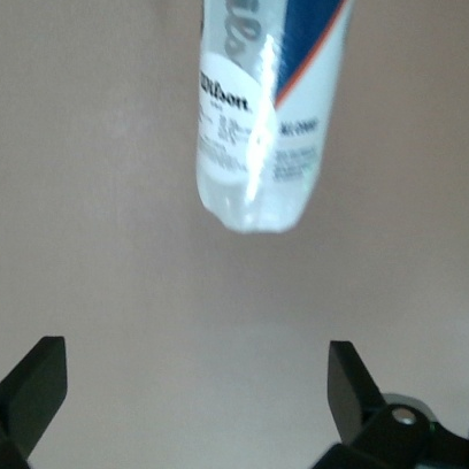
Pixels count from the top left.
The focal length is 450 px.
How far ahead of the fingertips, along the gripper's axis, is the can located at (273, 77)?
5.1 cm
To line the hand up with the can located at (273, 77), how far left or right, and how far up or down?
3.2 cm right, 11.4 cm up
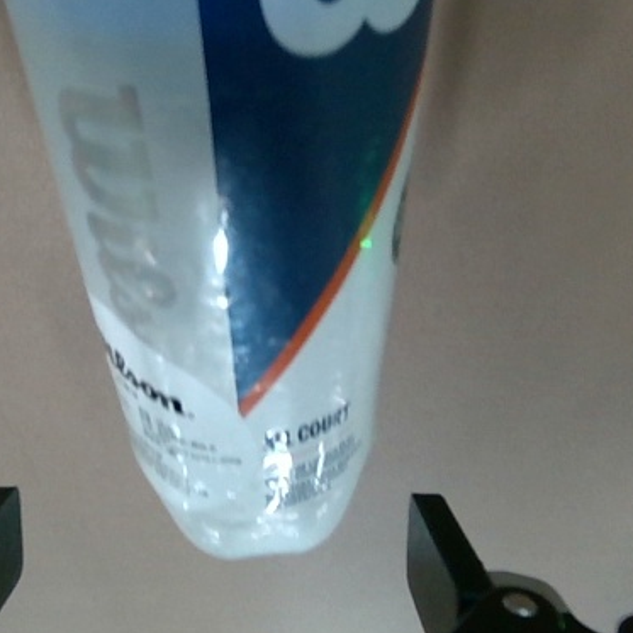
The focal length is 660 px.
To line the hand up with the can located at (236, 192), how far left or right, and how far up or down?
0.7 cm right, 8.1 cm up
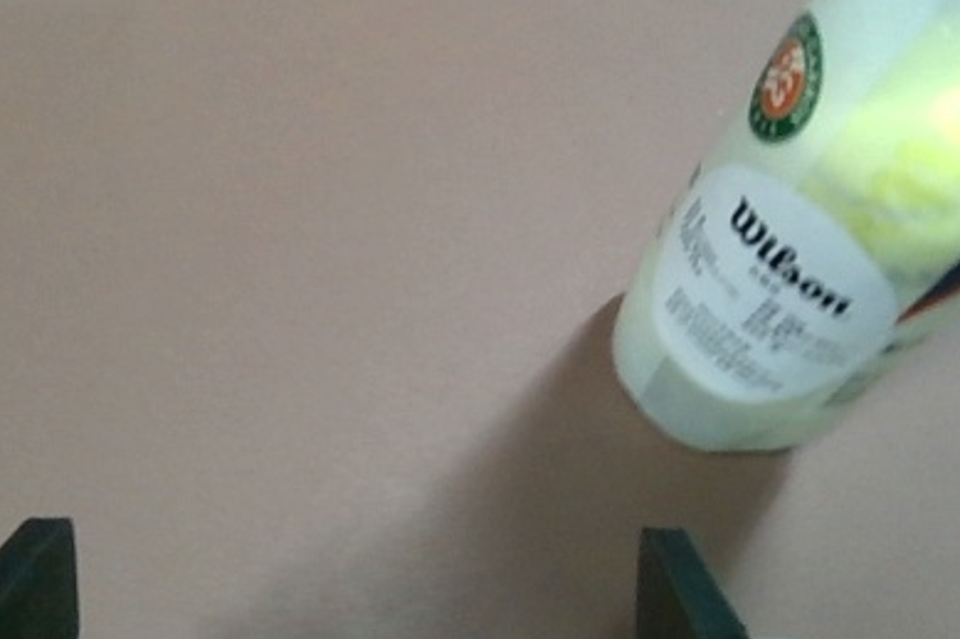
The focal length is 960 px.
To line the hand up with the can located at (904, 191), how far left or right, and how far up or down?
11.2 cm right, 6.6 cm up
